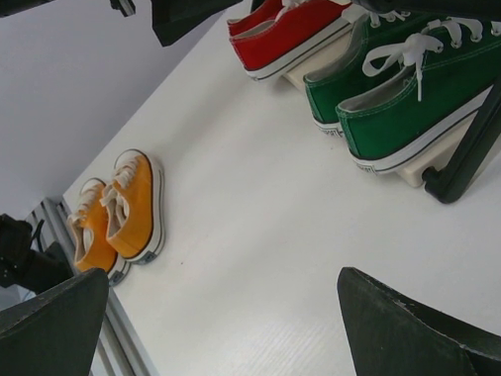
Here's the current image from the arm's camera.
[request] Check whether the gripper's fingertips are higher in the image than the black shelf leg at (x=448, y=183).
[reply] no
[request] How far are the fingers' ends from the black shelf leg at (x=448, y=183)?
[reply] 10.9 inches
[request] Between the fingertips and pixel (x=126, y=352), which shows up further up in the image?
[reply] the fingertips
